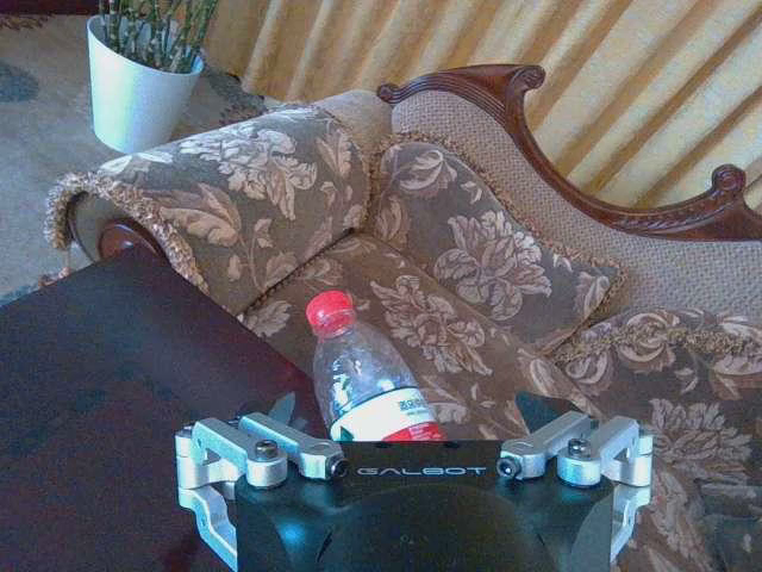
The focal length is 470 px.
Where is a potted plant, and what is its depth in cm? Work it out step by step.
Location: (147, 64)
Edge pixels: (91, 76), (198, 76)
Span in the image = 198 − 91 = 107 px
Physical span ≈ 31.5 cm
Depth = focal length × physical span / span in the image = 470 × 31.5 / 107 = 138.4 cm
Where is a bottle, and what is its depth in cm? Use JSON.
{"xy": [372, 399], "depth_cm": 27.1}
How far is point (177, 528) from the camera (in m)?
0.23
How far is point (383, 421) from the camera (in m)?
0.26
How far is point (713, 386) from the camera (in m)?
1.09
